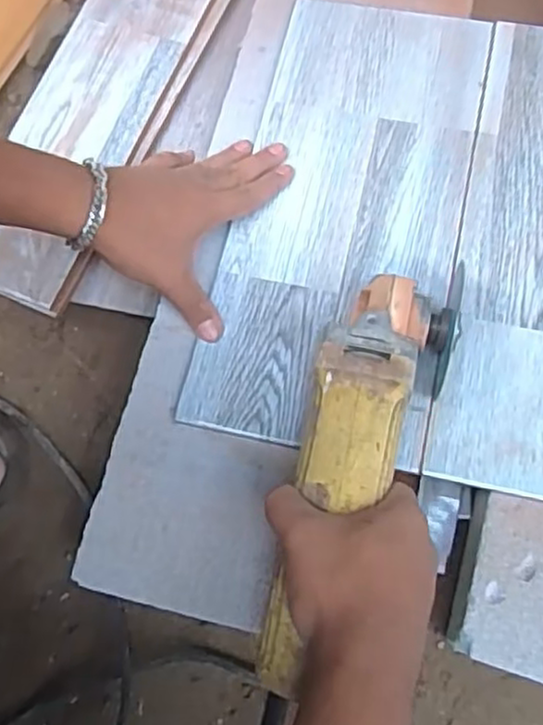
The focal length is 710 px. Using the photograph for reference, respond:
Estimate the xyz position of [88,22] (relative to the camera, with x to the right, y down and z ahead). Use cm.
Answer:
(-18.1, -33.6, 68.5)

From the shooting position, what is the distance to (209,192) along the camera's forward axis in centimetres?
54.3

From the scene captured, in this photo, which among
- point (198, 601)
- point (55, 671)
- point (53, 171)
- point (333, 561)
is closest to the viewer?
point (333, 561)

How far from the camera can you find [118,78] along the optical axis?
26.03 inches

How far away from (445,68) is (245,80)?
177mm

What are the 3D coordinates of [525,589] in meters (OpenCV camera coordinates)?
(0.173, 0.152, 0.486)

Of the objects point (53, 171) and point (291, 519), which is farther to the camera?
point (53, 171)

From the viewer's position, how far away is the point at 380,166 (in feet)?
1.854

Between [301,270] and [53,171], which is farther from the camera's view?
[301,270]

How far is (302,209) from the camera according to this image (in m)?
0.568

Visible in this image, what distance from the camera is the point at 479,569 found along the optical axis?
0.494 metres

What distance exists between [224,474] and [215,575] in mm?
67

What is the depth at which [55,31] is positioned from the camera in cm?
71.9

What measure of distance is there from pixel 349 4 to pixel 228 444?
0.411 m

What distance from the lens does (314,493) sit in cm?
43.4

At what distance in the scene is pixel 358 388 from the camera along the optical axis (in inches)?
17.66

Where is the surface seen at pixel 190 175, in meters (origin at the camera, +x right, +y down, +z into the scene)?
(-0.065, -0.149, 0.557)

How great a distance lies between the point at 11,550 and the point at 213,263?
0.277 metres

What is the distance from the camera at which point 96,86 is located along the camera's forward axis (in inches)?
26.18

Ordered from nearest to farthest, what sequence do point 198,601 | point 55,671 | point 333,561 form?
point 333,561
point 198,601
point 55,671

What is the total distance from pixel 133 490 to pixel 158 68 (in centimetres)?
38.7

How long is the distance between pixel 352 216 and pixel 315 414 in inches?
7.23
